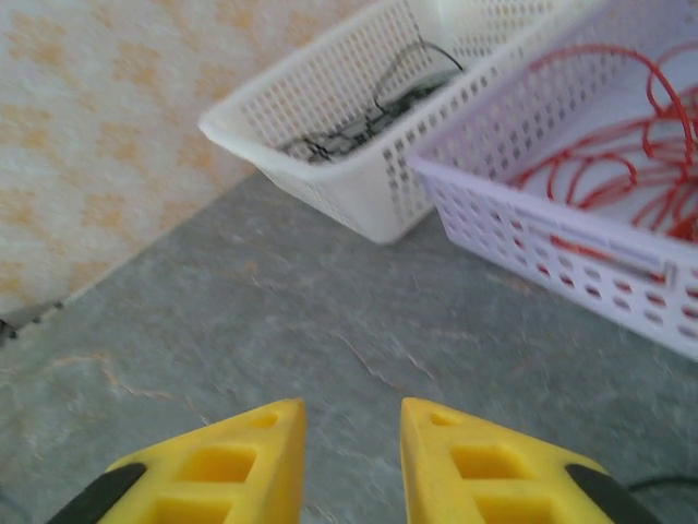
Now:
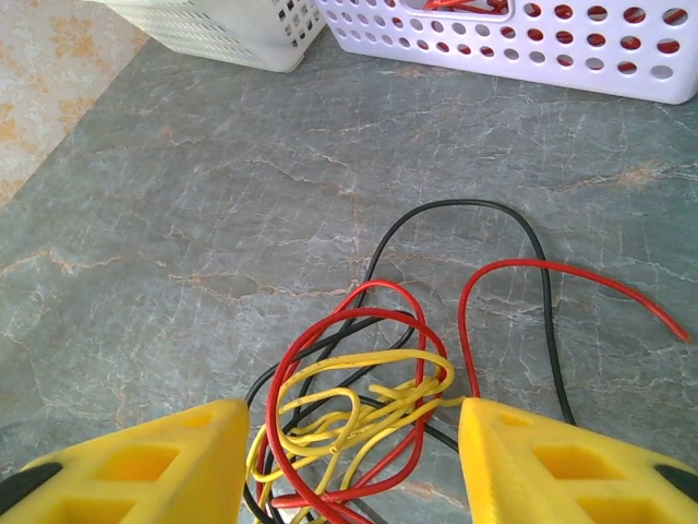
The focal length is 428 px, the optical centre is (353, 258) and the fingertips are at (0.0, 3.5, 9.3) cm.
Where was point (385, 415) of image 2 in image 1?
out of view
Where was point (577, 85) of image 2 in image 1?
out of view
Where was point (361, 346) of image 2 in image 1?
out of view
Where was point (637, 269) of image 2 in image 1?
out of view
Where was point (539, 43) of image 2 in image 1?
[696, 325]
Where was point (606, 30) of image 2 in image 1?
out of view
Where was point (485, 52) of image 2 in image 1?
[620, 305]
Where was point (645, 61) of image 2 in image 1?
out of view
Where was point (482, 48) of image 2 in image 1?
[616, 299]
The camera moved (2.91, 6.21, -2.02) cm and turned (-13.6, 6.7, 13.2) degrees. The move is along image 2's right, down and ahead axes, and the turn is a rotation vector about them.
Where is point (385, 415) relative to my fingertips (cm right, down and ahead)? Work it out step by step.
Match in image 1: out of view, so can't triangulate
Depth by eye ≈ 16.9 cm
Right of the camera = (x − centre x) × depth / focal length = (385 − 353) × 16.9 / 428 = 1.3 cm
Down from the camera = (y − centre y) × depth / focal length = (415 − 258) × 16.9 / 428 = 6.2 cm
Offset = (right, down, depth) − fingertips = (1.3, 6.2, 16.9) − (0.0, 3.5, 9.3) = (1.3, 2.7, 7.6) cm
Would the fingertips close on that exact spot? no
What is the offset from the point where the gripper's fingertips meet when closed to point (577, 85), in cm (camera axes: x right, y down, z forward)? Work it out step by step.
Match in image 1: out of view, so can't triangulate
Depth by eye ≈ 23.1 cm
Right of the camera = (x − centre x) × depth / focal length = (577 − 353) × 23.1 / 428 = 12.1 cm
Down from the camera = (y − centre y) × depth / focal length = (85 − 258) × 23.1 / 428 = -9.3 cm
Offset = (right, down, depth) − fingertips = (12.1, -9.3, 23.1) − (0.0, 3.5, 9.3) = (12.1, -12.8, 13.8) cm
Would the fingertips close on that exact spot? no
